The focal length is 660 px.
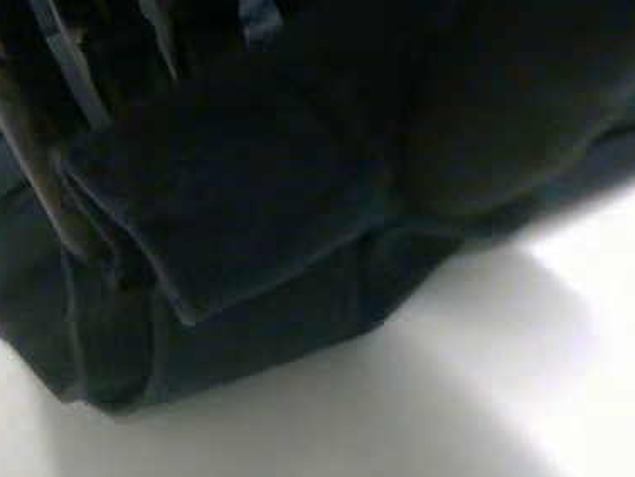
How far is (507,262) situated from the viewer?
5.45 inches

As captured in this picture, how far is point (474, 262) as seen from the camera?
0.140 m

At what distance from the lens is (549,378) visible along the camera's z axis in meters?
0.119

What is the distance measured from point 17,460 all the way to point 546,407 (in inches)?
3.88

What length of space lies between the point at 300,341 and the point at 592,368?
0.052 metres

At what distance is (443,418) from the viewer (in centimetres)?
11.6

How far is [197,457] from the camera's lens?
11.8 centimetres

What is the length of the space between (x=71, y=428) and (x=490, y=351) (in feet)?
0.270

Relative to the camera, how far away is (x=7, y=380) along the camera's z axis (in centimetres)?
13.9

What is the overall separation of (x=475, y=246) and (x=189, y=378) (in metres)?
0.065

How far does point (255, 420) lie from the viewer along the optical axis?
12.1 centimetres

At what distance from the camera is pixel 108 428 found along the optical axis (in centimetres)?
12.5

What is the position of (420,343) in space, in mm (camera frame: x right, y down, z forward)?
(19, 20, 128)

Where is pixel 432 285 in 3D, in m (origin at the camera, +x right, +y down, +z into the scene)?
(0.023, 0.010, 0.137)

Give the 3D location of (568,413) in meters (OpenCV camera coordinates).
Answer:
(0.042, 0.030, 0.114)

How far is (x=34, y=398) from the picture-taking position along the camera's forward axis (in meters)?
0.134

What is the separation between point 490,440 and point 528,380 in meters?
0.014
